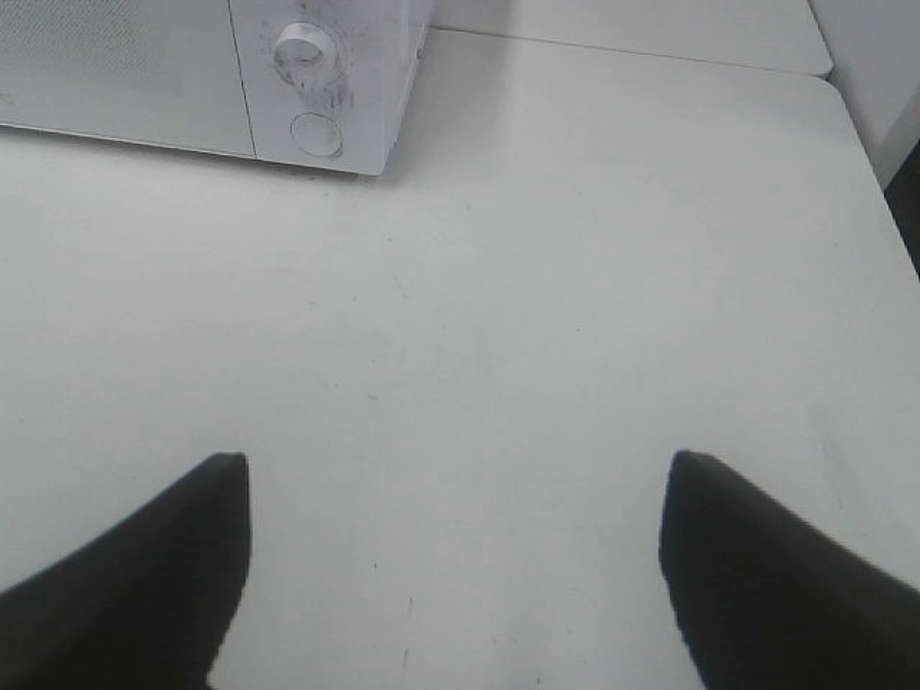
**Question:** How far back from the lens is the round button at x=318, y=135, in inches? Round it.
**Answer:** Along the camera's viewing axis, the round button at x=318, y=135 is 20 in out.

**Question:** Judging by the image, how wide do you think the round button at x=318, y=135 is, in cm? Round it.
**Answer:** The real-world width of the round button at x=318, y=135 is close to 3 cm.

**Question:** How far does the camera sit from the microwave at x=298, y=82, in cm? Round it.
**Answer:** Measured from the camera, the microwave at x=298, y=82 is 45 cm away.

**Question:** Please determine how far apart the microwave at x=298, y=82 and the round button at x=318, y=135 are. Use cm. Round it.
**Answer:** The round button at x=318, y=135 lies at a distance from the microwave at x=298, y=82 of about 5 cm.

